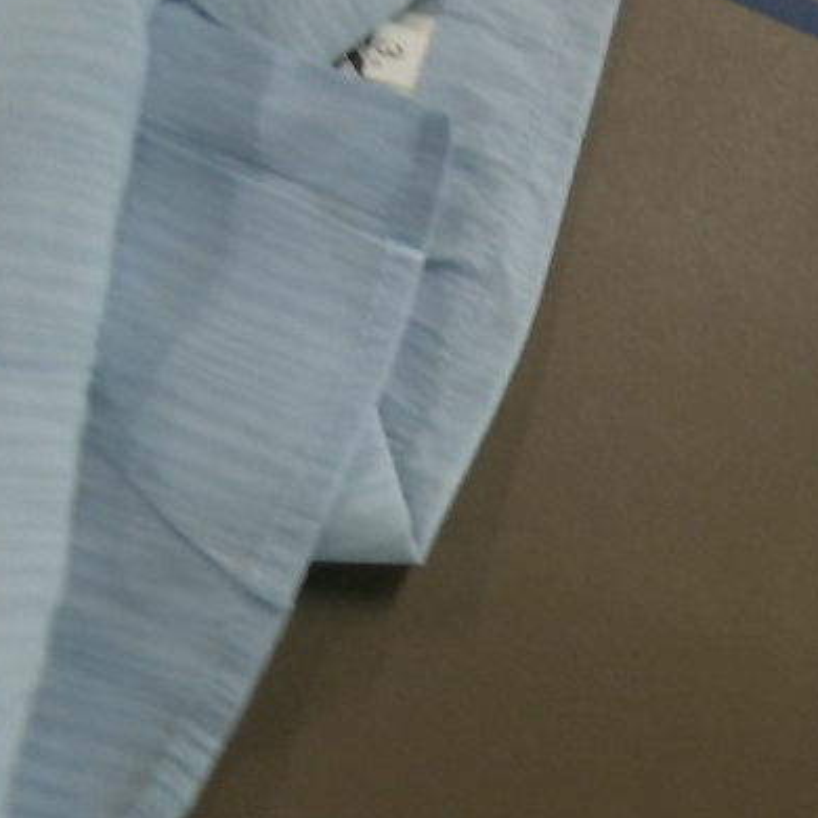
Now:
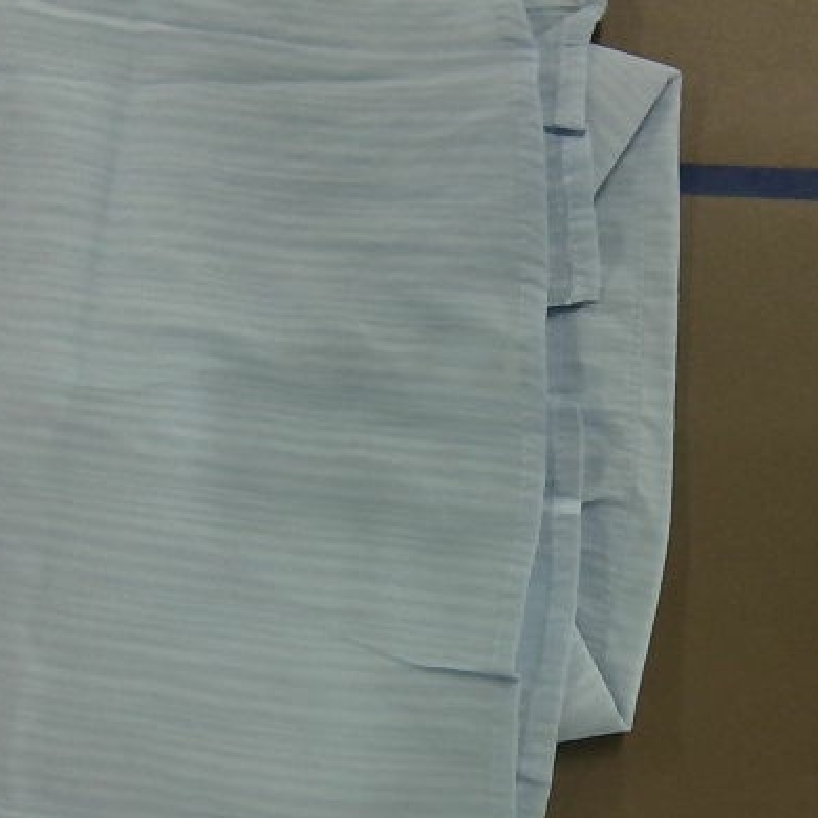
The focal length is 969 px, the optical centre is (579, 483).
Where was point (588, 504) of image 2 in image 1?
[433, 263]
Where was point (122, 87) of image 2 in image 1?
out of view
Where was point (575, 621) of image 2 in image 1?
[378, 406]
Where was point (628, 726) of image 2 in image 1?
[420, 557]
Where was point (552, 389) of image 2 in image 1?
[422, 107]
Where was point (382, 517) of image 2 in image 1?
[132, 189]
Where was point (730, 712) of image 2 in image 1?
[554, 579]
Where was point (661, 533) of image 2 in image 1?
[519, 328]
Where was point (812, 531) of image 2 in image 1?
[703, 380]
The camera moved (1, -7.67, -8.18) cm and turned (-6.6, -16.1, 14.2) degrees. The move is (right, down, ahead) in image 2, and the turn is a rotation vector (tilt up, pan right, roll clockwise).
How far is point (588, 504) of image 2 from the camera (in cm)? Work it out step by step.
Same point in image 1: (433, 263)
Lens distortion: small
Corrected for the turn = (433, 263) rotated by (6.6, 16.1, -14.2) degrees = (639, 155)
Disparity in y = 155 - 504 = -349 px
Pixels from centre = 155 - 483 = -328 px
Depth = (focal length * move down - pixels from centre * move ahead) / disparity = (969 * (-7.67) - (-328) * (-8.18)) / (-349) = (-7432.23 - 2683.04) / (-349) = -10115.27 / (-349) = 29.0 cm
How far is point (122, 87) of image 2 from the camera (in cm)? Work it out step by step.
Same point in image 1: out of view, so can't triangulate
Depth by eye ~ 30.6 cm
